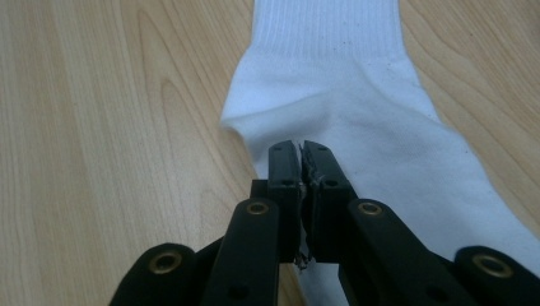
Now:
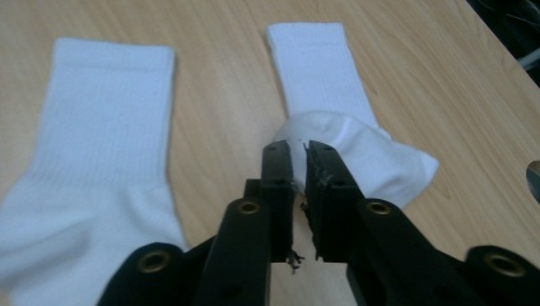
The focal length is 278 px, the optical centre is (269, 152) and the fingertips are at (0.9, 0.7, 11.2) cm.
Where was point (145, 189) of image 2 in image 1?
[382, 62]
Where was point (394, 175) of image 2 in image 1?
out of view
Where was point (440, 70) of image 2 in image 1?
out of view
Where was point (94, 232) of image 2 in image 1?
[333, 107]
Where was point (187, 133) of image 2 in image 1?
[419, 2]
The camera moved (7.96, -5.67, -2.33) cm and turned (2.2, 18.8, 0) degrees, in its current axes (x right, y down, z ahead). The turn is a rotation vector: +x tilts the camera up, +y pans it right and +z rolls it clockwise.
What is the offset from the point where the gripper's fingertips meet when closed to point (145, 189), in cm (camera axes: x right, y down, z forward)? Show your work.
Match in image 1: (382, 62)
Lens distortion: small
Corrected for the turn = (382, 62) rotated by (-2.2, -18.8, 0) degrees = (284, 80)
Parallax in x = 284 - 145 = 139 px
Pixels from centre = 284 - 269 = 15 px
Depth = (focal length · move right - pixels from centre · move ahead) / parallax = (278 · 7.96 - 15 · (-2.33)) / 139 = (2212.88 - (-34.95)) / 139 = 2247.83 / 139 = 16.2 cm
Right of the camera = (x - centre x) · depth / focal length = (145 - 269) · 16.2 / 278 = -7.2 cm
Down from the camera = (y - centre y) · depth / focal length = (189 - 152) · 16.2 / 278 = 2.2 cm
Offset = (right, down, depth) - fingertips = (-7.2, 2.2, 16.2) - (0.9, 0.7, 11.2) = (-8.1, 1.5, 5.0) cm
Would the fingertips close on that exact spot? no
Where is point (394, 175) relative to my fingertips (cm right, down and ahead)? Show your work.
Match in image 1: out of view, so can't triangulate
Depth ≈ 16.3 cm
Right of the camera = (x - centre x) · depth / focal length = (394 - 269) · 16.3 / 278 = 7.3 cm
Down from the camera = (y - centre y) · depth / focal length = (175 - 152) · 16.3 / 278 = 1.3 cm
Offset = (right, down, depth) - fingertips = (7.3, 1.3, 16.3) - (0.9, 0.7, 11.2) = (6.4, 0.6, 5.1) cm
Would the fingertips close on that exact spot? no
